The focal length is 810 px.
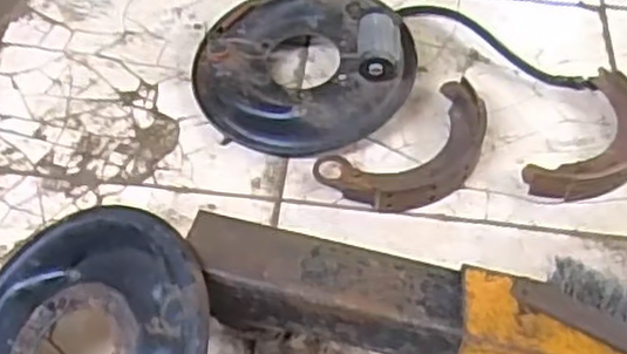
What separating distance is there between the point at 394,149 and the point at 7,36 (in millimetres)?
520

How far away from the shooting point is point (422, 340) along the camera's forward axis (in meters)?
0.64

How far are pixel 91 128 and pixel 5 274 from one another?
0.26 meters

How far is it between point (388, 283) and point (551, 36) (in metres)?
0.57

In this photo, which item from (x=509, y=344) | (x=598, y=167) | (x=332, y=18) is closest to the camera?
(x=509, y=344)

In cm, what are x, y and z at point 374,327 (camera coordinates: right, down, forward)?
(4.8, 12.0, 64.3)

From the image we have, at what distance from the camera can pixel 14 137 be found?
0.94m

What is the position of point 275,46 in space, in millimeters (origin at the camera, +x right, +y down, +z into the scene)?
(-47, -163, 1004)

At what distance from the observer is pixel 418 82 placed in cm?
100.3

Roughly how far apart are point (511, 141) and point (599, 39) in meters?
0.24

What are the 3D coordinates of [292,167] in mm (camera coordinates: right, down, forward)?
(-24, -11, 917)

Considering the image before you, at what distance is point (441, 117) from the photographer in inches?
37.79

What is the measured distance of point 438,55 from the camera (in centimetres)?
103.9

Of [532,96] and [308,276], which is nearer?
[308,276]

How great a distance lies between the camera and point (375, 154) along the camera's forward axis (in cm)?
93.7

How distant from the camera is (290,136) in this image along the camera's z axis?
92.2cm

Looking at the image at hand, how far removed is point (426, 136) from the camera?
3.111ft

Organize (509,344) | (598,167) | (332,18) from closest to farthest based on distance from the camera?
1. (509,344)
2. (598,167)
3. (332,18)

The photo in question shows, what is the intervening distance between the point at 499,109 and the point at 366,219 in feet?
0.74

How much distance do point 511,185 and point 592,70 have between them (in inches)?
8.70

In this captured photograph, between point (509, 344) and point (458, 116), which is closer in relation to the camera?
point (509, 344)

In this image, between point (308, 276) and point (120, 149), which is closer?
point (308, 276)

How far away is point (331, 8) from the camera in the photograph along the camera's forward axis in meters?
1.00
